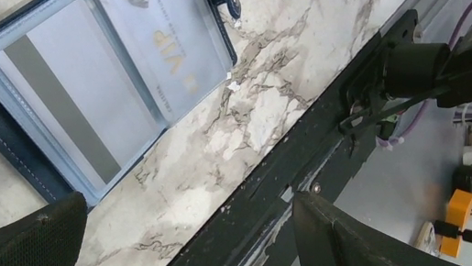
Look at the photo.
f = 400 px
Input: Estimate how much forward motion is left before the fingertips come level with the dark navy bifold card holder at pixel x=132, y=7. Report lengths in m. Answer in a sentence.
Output: Projected onto the approach axis, the distance from the fingertips to the dark navy bifold card holder comes to 0.114 meters.
Input: Is the closest approach of the TCP's axis to the dark navy bifold card holder within 0.02 meters? (Y/N)
Output: N
